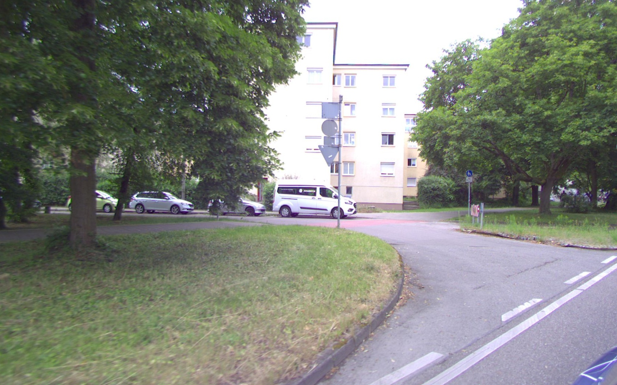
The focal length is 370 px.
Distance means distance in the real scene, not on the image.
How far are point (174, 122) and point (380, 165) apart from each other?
1295 inches

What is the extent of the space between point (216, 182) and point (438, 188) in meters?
34.3

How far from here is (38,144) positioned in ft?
15.0

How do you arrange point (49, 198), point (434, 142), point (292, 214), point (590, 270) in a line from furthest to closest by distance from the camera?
point (49, 198), point (292, 214), point (434, 142), point (590, 270)

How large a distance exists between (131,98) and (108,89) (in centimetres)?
32

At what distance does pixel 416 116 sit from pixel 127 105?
28.1 m

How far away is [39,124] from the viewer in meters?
4.67

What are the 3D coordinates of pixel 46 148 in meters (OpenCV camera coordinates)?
(-3.29, -0.53, 4.54)

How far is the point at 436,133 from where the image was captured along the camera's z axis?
2113cm

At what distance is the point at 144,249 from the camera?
26.9ft

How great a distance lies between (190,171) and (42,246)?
4.15 metres

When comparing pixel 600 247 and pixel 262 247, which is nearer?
pixel 262 247

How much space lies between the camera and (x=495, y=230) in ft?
46.7

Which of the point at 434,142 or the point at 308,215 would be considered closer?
the point at 434,142

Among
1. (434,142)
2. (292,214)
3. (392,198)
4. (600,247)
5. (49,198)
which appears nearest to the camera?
(600,247)

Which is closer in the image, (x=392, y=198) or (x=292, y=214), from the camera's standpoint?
(x=292, y=214)

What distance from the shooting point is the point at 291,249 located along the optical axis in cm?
845

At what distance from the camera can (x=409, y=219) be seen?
2181cm

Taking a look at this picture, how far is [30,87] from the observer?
14.1 feet

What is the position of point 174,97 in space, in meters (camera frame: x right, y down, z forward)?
(-2.01, -1.37, 5.45)

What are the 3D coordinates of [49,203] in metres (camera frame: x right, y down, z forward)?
(-20.41, 0.85, 28.36)

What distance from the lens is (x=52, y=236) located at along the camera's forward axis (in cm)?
733

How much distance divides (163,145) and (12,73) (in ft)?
6.24
